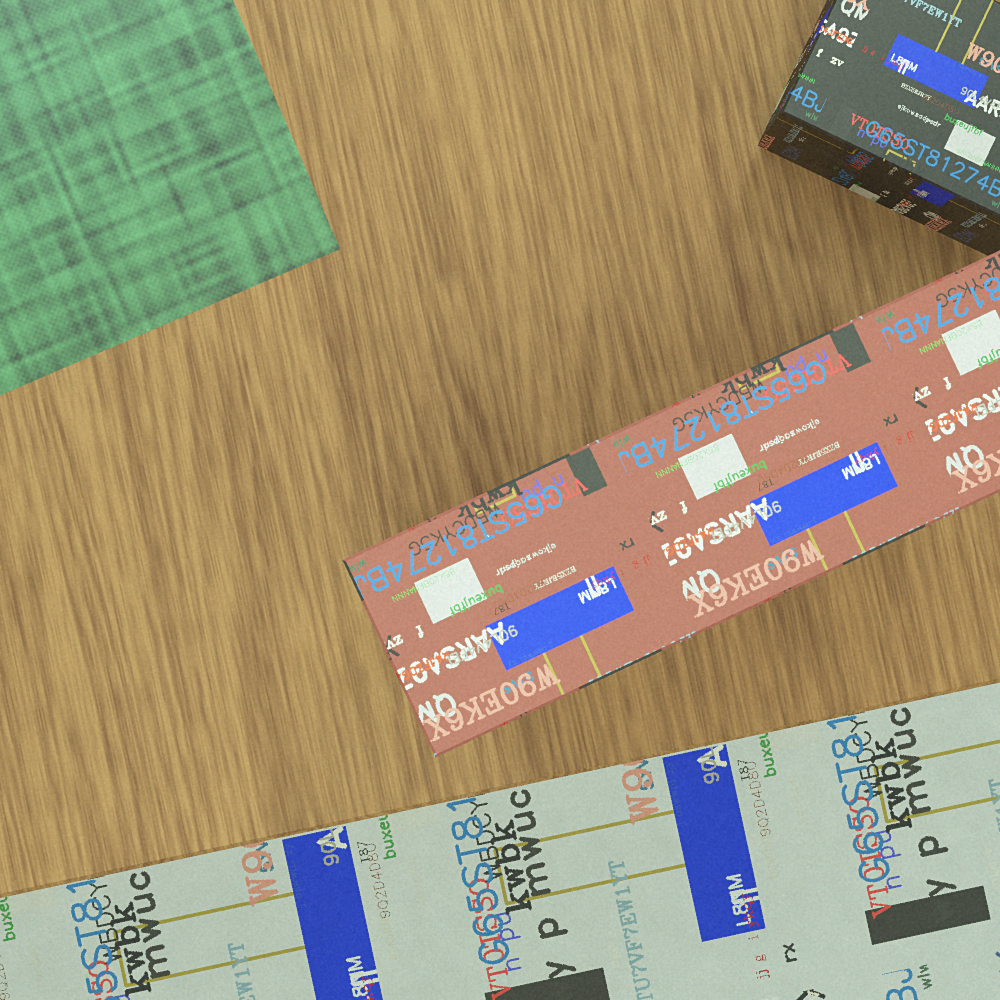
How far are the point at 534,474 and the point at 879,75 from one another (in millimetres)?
278

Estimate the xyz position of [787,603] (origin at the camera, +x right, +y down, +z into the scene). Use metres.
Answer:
(0.114, 0.041, 0.766)

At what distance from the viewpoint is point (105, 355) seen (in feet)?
2.514

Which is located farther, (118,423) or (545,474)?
(118,423)

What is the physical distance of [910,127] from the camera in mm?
702

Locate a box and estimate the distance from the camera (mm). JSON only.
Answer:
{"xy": [693, 512], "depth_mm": 505}

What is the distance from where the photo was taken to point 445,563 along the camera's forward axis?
19.87 inches

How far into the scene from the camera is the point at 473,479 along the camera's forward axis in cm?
76.6

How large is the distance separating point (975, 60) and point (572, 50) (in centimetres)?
15.9

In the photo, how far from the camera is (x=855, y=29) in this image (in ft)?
2.303

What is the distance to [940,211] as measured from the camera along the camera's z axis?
0.734 meters

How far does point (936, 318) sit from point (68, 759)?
41.4cm

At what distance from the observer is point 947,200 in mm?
714

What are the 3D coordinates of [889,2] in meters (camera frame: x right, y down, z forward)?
(0.141, -0.181, 0.702)

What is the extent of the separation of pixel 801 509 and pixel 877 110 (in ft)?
0.822

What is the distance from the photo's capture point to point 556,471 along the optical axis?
50.5 cm

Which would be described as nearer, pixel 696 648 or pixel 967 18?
pixel 967 18
